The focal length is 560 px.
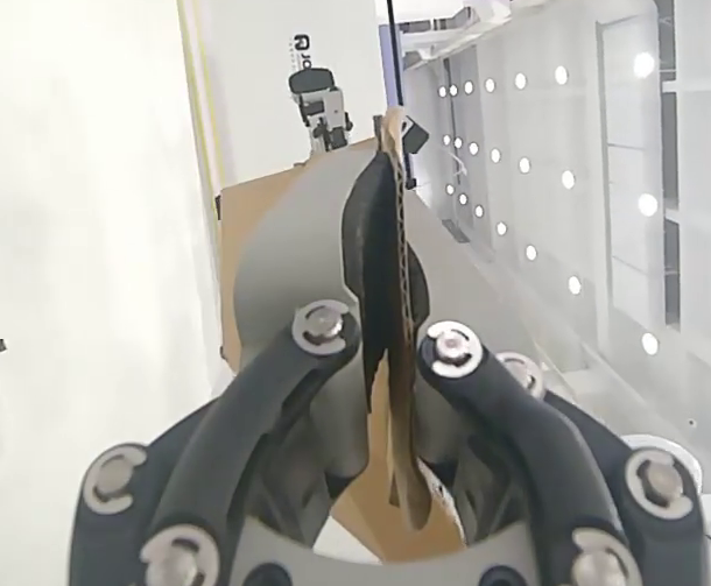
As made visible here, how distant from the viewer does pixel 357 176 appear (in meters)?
0.120

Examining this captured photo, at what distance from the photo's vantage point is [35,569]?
37.4cm

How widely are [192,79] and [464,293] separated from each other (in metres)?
3.306

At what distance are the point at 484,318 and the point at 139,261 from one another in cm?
52.7

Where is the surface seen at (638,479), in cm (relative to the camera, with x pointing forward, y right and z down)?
(7.3, 3.6, 2.4)

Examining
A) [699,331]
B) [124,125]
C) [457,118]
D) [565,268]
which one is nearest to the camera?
[124,125]

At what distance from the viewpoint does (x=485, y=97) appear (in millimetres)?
7550

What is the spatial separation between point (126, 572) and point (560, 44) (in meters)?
7.031

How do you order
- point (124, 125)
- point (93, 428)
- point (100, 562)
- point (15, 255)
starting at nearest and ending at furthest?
point (100, 562), point (15, 255), point (93, 428), point (124, 125)

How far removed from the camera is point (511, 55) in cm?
701.0

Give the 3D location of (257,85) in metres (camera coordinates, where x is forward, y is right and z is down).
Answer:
(3.118, -0.576, -1.190)

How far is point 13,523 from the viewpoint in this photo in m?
0.354

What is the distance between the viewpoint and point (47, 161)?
0.399m

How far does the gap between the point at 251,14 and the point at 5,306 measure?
3.086 metres

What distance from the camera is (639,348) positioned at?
6.068 meters

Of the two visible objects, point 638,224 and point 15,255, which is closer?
point 15,255

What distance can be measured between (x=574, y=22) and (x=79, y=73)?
6.476 m

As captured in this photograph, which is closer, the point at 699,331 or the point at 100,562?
the point at 100,562

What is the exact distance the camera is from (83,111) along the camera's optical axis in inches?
17.92

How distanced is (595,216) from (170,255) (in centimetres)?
633.3

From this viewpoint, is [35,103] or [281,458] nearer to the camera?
[281,458]

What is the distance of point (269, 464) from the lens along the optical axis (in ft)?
0.266

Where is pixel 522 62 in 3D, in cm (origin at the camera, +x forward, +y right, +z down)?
(682.3, 218.6, -299.1)
